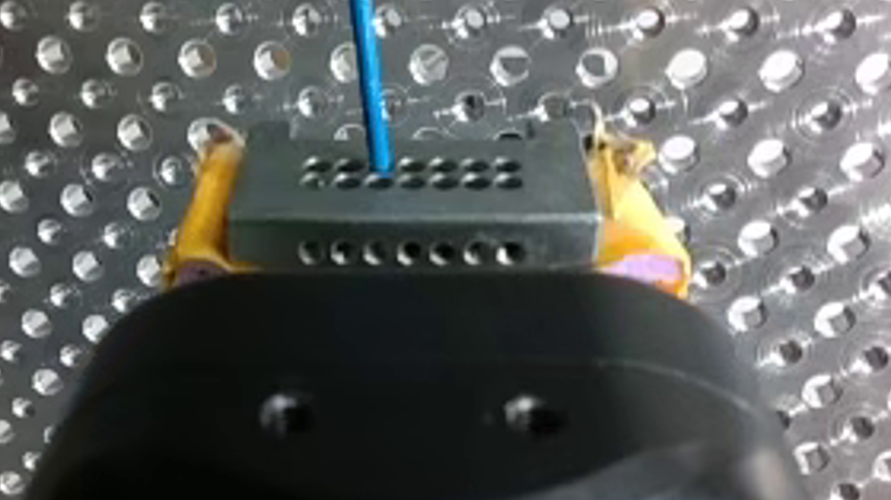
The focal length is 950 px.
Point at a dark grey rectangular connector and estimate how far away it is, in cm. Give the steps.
Position in the image: (482, 202)
Edge pixels: (233, 195), (593, 195)
Apparent span = 593 − 233 = 360 px
Actual span ≈ 4.2 cm
Depth = focal length × actual span / apparent span = 950 × 4.2 / 360 = 11.1 cm
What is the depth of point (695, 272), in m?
0.24
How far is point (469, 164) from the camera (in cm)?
11.8
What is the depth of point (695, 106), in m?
0.22
